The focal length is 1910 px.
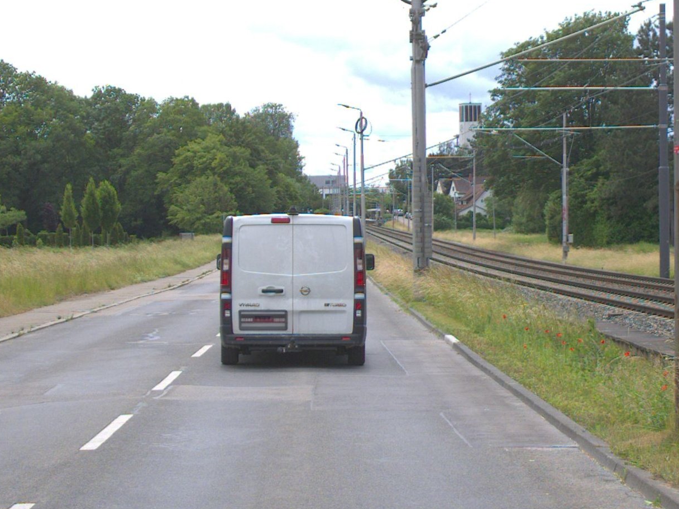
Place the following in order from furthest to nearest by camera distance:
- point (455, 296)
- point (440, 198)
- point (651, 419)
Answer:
point (440, 198) → point (455, 296) → point (651, 419)

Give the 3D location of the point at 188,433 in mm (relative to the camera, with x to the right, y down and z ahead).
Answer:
(-1252, 1479, 15837)

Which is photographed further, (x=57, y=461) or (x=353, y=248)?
(x=353, y=248)

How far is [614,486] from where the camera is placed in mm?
12226

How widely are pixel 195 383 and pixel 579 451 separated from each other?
775 centimetres

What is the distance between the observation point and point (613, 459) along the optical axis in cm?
1342

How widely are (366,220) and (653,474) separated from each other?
36.7 ft

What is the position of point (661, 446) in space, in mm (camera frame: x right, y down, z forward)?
(2239, 1322, 13276)

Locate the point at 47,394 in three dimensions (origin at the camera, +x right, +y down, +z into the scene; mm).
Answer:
(-3109, 1483, 20370)

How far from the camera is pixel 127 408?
18.3 meters

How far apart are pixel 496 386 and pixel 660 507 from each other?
9.57 meters

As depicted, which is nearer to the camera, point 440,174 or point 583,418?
point 583,418

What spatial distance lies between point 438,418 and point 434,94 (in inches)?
1183

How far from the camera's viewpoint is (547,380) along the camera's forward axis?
2086 cm

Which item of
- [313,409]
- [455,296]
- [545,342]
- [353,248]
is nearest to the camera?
[313,409]

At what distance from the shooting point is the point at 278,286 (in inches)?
908

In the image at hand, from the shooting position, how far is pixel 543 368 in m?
22.7

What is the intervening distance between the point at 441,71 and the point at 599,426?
31680 mm

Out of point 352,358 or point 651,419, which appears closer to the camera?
point 651,419

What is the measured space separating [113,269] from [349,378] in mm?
43580

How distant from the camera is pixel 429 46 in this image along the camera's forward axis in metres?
46.5

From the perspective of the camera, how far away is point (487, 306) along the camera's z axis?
33616 mm

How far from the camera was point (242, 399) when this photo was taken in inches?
754
